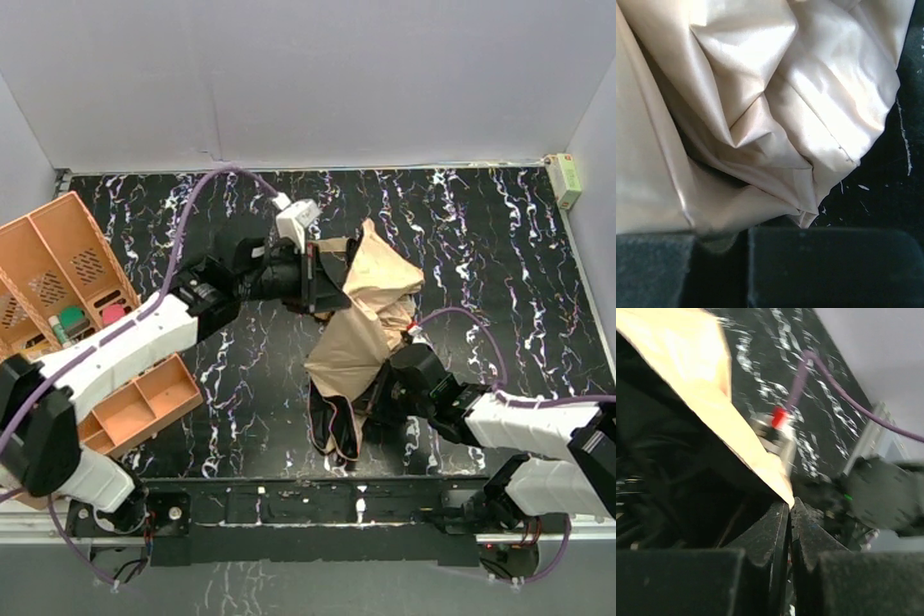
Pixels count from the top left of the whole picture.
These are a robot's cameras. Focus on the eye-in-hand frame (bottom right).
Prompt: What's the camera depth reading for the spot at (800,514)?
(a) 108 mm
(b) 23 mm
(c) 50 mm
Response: a

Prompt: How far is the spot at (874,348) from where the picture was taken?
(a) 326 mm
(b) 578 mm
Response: b

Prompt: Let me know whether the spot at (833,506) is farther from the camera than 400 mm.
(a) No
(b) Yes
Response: a

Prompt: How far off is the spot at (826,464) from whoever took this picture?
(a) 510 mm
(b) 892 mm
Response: a

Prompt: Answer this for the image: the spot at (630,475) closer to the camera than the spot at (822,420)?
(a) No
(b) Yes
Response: b

